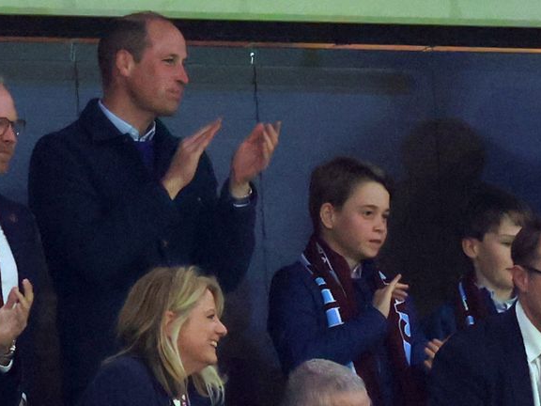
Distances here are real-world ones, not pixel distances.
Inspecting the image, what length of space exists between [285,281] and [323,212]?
0.50m

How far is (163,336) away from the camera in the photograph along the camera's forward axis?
35.6 ft

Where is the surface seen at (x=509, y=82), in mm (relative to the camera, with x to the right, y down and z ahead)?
(1032, -521, 15159)

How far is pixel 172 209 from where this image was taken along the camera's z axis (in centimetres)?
1192

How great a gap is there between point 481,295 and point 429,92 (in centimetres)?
129

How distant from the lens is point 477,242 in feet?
46.8

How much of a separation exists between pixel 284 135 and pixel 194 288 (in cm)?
345

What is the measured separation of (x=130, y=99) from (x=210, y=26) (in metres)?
1.73

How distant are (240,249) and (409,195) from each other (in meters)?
2.30

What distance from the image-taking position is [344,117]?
14.6 metres

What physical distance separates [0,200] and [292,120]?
278 centimetres

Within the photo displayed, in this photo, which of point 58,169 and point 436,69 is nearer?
point 58,169

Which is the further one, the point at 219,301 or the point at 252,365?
the point at 252,365

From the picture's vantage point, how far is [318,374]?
10843 millimetres

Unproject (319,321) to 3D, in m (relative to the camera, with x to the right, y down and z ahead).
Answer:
(0.18, 0.43, 12.70)

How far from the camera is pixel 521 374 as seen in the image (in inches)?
475

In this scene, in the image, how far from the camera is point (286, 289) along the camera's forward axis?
1281 centimetres

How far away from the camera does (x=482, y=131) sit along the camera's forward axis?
1506cm

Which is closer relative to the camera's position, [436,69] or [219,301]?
[219,301]

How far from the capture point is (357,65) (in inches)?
578

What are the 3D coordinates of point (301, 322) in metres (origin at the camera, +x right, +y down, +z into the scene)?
(0.11, 0.43, 12.60)
